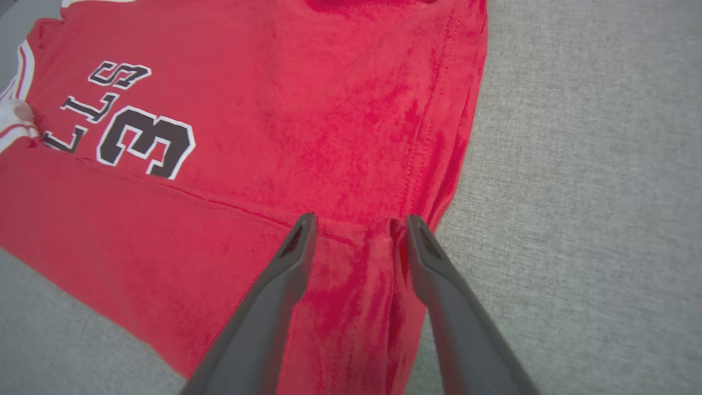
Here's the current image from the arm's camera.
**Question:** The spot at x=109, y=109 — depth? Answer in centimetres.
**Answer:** Its depth is about 19.1 cm.

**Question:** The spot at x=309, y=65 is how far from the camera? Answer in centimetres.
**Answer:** Looks like 15.9 cm.

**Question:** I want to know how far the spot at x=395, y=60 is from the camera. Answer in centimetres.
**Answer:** I'd say 14.5 cm.

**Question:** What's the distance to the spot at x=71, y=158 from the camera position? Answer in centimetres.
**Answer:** Roughly 18.3 cm from the viewpoint.

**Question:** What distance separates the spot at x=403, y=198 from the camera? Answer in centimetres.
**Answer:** The camera is 12.4 cm from the spot at x=403, y=198.

